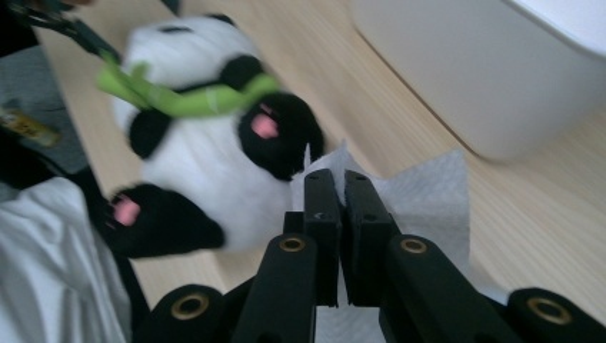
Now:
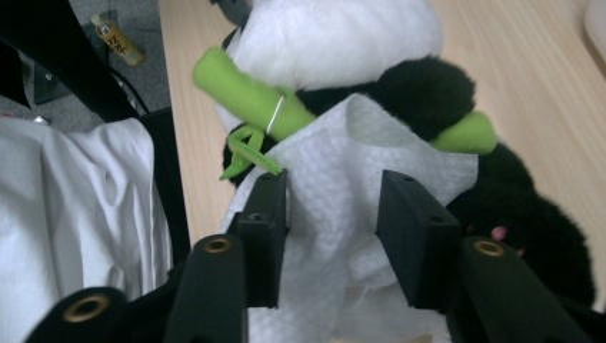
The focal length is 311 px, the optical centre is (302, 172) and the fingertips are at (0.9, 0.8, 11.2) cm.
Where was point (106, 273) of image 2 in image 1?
[61, 295]
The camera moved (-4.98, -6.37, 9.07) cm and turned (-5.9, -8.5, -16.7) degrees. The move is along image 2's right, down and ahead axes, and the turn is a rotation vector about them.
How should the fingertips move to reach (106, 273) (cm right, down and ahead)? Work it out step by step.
Match in image 1: (61, 295)
Lens distortion: small
With the camera's turn undone = (61, 295) rotated by (5.9, 8.5, 16.7) degrees = (114, 191)
Disparity in y = 191 - 273 = -82 px
Pixels from centre = 191 - 172 = 19 px
Depth = (focal length * move down - pixels from centre * move ahead) / disparity = (311 * (-6.37) - 19 * 9.07) / (-82) = (-1981.07 - 172.33) / (-82) = -2153.4 / (-82) = 26.3 cm
Right of the camera = (x - centre x) * depth / focal length = (106 - 302) * 26.3 / 311 = -16.6 cm
Down from the camera = (y - centre y) * depth / focal length = (273 - 172) * 26.3 / 311 = 8.5 cm
From the fingertips = (right, down, depth) - fingertips = (-16.6, 8.5, 26.3) - (0.9, 0.8, 11.2) = (-17.5, 7.7, 15.1) cm
Would the fingertips close on that exact spot? no
